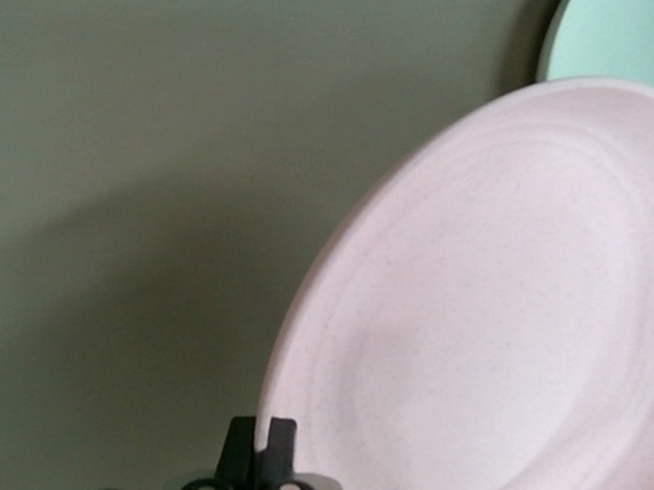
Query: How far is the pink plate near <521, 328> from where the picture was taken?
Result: 20 centimeters
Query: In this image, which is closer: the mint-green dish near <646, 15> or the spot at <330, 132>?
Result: the spot at <330, 132>
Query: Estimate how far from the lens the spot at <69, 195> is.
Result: 27 centimeters
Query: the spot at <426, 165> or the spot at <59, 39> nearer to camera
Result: the spot at <426, 165>
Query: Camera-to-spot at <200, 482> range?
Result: 12 centimeters
